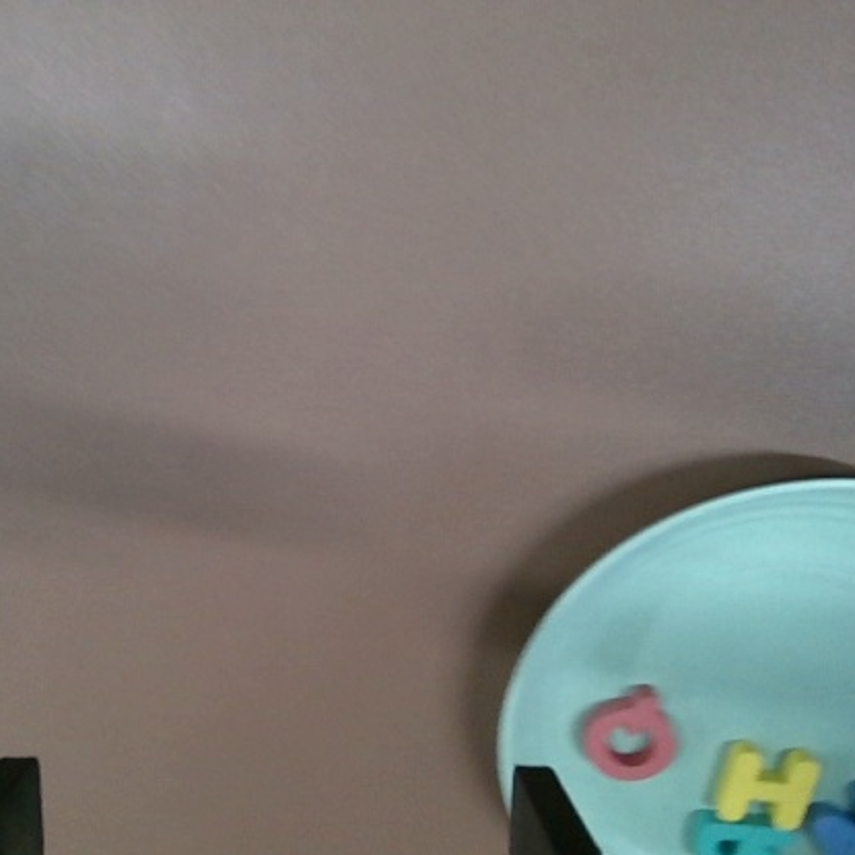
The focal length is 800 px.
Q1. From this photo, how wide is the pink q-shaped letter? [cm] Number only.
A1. 3.2

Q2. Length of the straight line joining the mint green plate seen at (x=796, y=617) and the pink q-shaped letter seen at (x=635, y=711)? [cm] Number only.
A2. 6.5

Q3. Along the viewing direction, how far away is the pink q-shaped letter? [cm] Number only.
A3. 29.2

